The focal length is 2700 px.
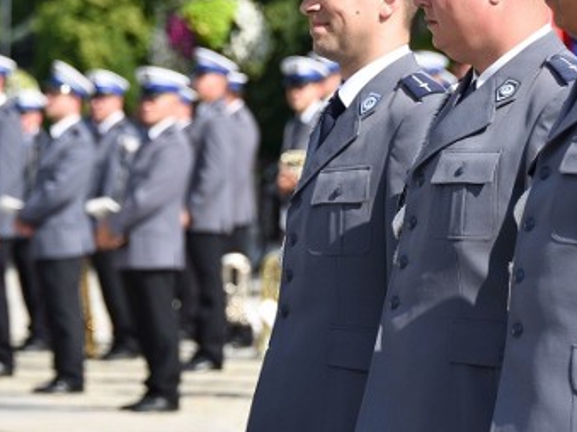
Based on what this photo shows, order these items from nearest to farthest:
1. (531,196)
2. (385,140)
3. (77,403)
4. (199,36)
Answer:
1. (531,196)
2. (385,140)
3. (77,403)
4. (199,36)

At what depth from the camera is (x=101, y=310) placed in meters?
26.0

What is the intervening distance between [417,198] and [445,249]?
0.64ft

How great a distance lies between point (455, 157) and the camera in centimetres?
573

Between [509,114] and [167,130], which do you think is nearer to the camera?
[509,114]

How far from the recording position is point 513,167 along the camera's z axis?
565cm

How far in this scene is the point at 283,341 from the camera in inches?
249

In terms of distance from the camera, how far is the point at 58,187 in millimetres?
17562

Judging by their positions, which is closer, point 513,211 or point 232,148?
point 513,211

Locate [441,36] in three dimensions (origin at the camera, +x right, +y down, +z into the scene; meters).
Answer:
(0.33, -0.39, 5.87)

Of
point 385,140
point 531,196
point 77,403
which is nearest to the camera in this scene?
point 531,196

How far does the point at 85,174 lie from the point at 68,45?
137 feet

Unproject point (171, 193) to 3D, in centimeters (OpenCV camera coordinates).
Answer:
(-73, -14, 1683)

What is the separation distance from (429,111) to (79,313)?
36.2ft

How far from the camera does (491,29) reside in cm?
581

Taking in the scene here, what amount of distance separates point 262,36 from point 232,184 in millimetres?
5305

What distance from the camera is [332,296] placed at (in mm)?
6254

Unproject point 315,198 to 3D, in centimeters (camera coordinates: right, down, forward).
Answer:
(6, -4, 638)

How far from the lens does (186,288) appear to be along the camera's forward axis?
1997cm

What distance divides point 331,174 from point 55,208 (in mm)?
11355

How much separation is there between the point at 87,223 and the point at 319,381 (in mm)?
11699

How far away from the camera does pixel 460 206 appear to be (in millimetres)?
5674

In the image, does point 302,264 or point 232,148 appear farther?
point 232,148
